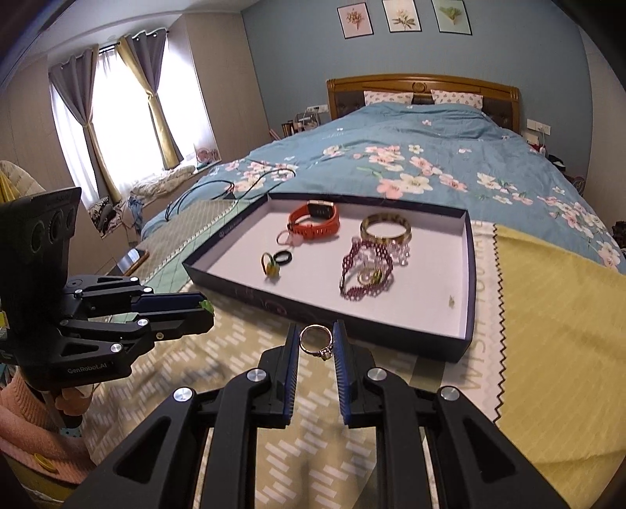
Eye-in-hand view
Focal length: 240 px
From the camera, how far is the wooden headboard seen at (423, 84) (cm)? roughly 141.5 cm
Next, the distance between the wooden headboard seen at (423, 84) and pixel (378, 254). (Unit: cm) roughly 213.6 cm
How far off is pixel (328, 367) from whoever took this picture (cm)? roughly 16.9 cm
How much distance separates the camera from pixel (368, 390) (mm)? roughly 77 mm
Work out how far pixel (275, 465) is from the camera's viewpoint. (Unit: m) roughly 0.116 m
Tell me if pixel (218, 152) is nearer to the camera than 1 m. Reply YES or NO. NO
